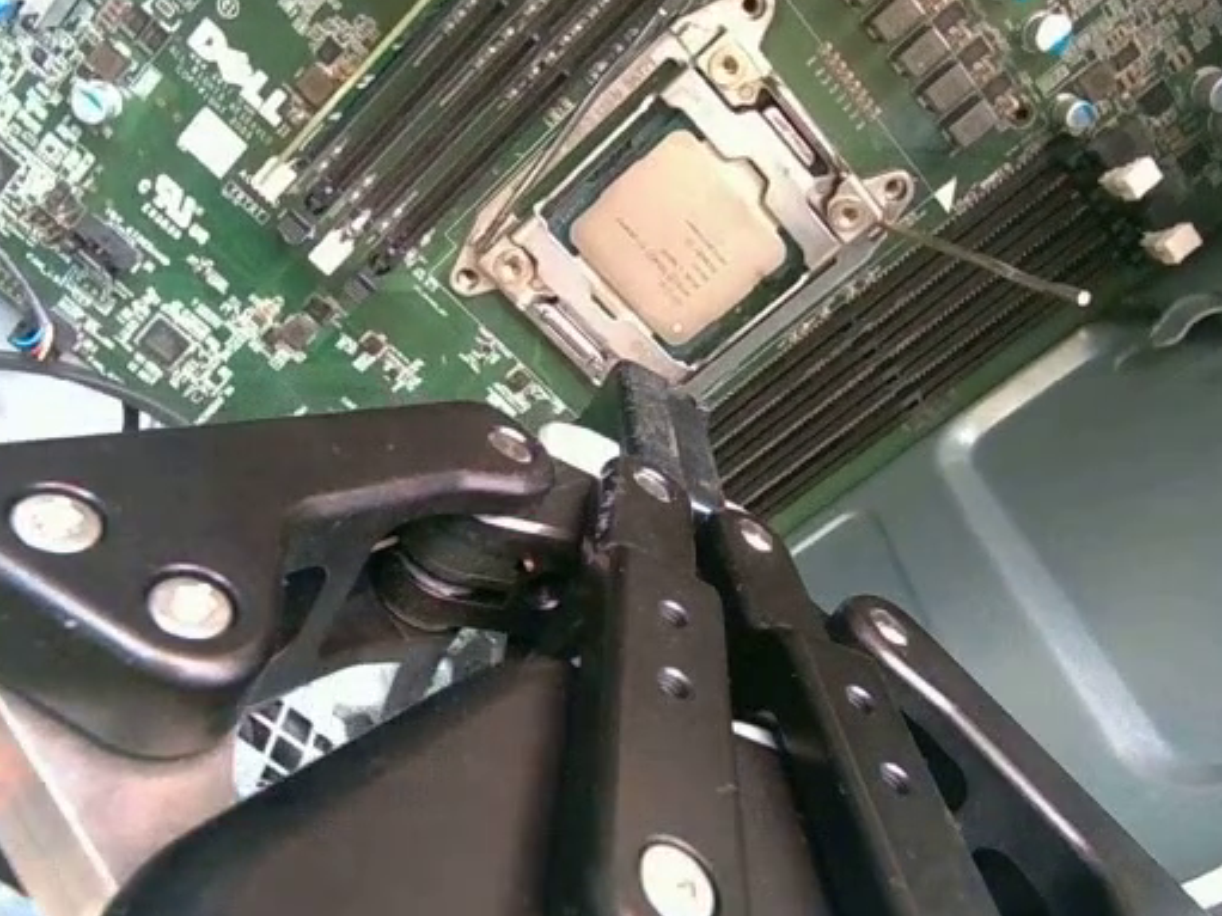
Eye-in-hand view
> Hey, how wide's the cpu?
4.4 cm
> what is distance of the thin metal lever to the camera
24.0 cm
